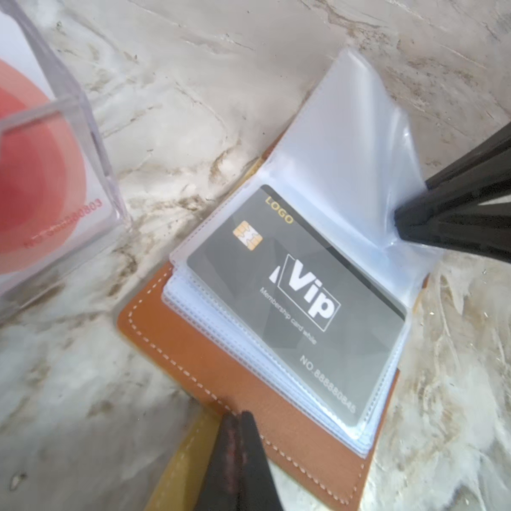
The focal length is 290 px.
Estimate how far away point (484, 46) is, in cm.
31.3
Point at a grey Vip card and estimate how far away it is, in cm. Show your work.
Pixel: (328, 322)
Opposite edges: (224, 222), (381, 372)
Apparent span = √((381 - 224)² + (372 - 222)²) = 217 px
True span ≈ 8.5 cm
Distance from the camera = focal length · true span / apparent span = 290 · 8.5 / 217 = 11.4 cm
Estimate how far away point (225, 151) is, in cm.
14.7
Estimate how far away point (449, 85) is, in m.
0.252
